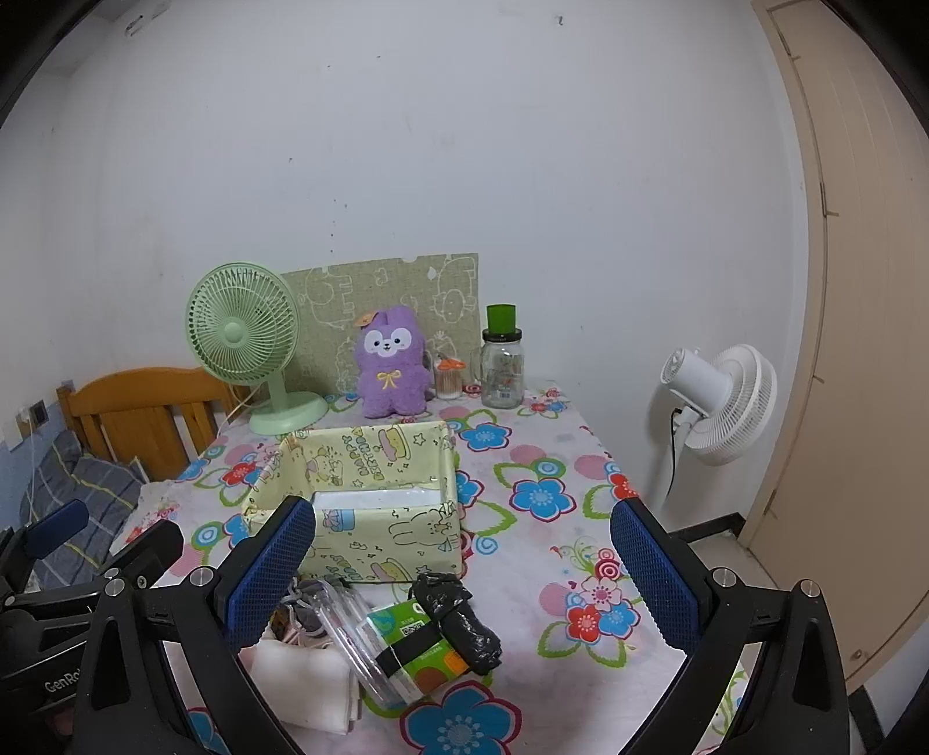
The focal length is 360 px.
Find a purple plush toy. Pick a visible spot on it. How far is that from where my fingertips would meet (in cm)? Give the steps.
Where the fingertips would meet: pixel (464, 496), depth ≈ 12.9 cm
Purple plush toy: pixel (392, 362), depth ≈ 64.0 cm
Ahead = object depth - fingertip depth = 64.0 - 12.9 = 51.1 cm
Right of the fingertips ≈ -12.7 cm
Down from the fingertips ≈ -10.1 cm
Distance = sqrt(ahead^2 + right^2 + down^2) = sqrt(51.1^2 + (-12.7)^2 + (-10.1)^2) = 53.6 cm
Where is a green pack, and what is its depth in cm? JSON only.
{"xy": [420, 642], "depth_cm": 21.0}
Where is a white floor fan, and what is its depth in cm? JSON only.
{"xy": [723, 400], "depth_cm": 61.5}
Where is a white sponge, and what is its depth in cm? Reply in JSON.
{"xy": [305, 680], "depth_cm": 18.3}
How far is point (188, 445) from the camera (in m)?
0.794
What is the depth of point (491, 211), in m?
0.652
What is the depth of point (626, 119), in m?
0.566
